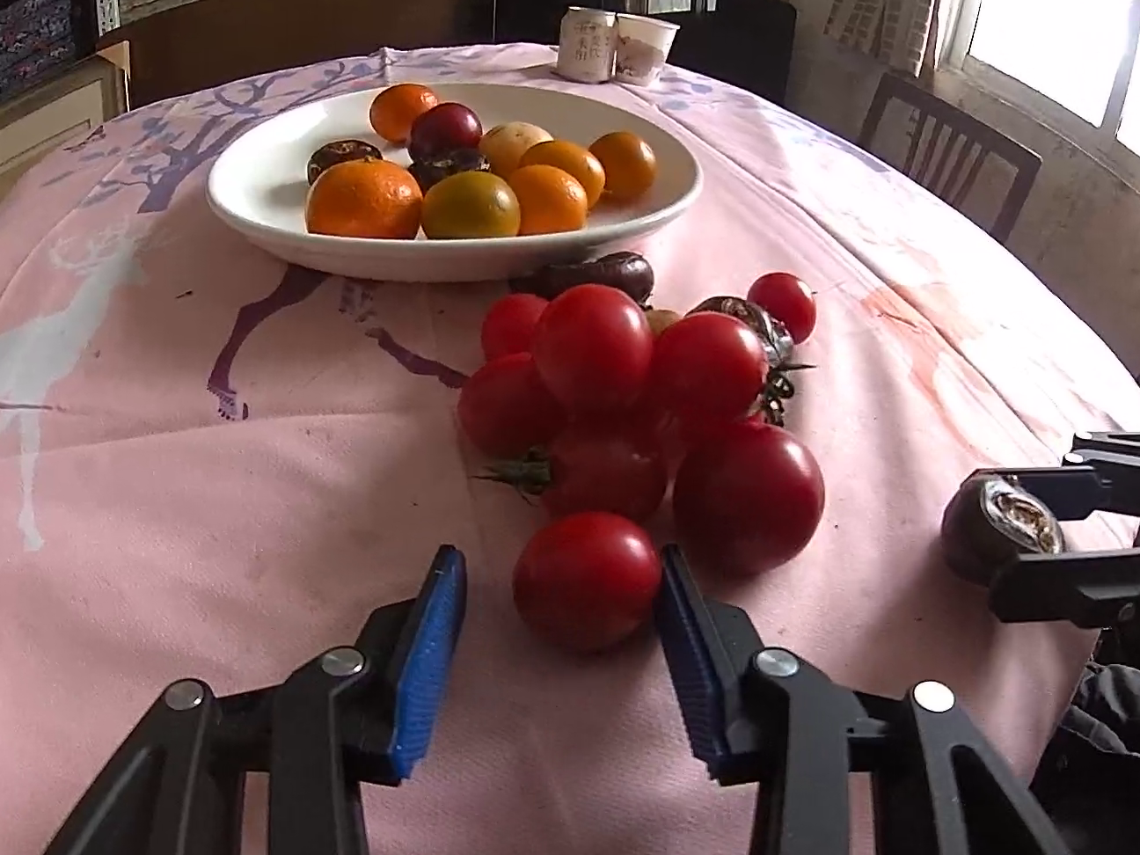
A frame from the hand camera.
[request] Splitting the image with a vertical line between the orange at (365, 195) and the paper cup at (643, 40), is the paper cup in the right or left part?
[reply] right
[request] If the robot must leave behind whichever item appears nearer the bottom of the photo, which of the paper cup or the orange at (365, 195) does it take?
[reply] the paper cup
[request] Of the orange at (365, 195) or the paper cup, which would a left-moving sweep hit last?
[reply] the orange
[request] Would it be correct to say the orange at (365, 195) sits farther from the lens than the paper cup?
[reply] no
